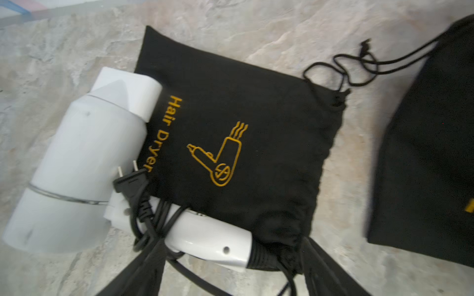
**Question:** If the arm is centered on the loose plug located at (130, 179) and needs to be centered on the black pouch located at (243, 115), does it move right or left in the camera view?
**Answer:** right

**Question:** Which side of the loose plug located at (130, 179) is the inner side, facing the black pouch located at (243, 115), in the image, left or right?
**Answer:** right

